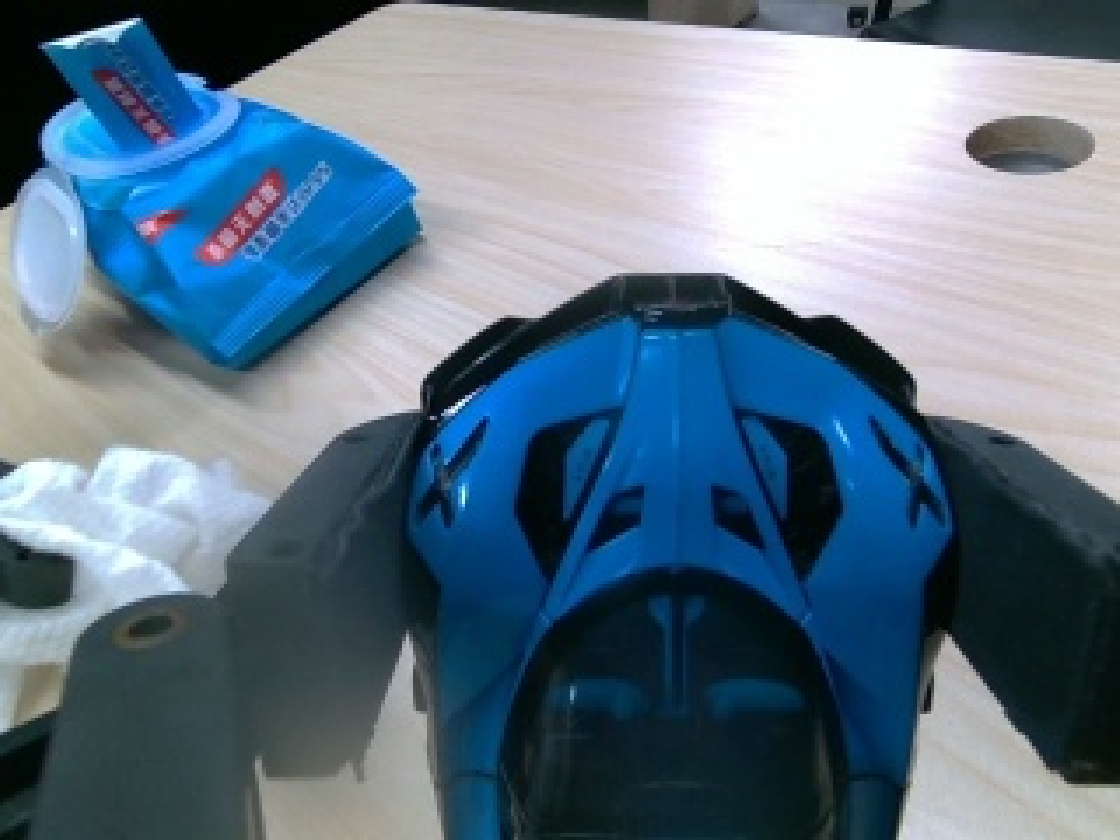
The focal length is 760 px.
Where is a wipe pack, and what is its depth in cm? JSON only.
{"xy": [239, 215], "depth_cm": 30.3}
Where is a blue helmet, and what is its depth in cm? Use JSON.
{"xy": [680, 516], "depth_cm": 7.2}
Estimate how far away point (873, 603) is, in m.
0.074
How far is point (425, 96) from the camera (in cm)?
49.3
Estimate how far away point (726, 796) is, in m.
0.071
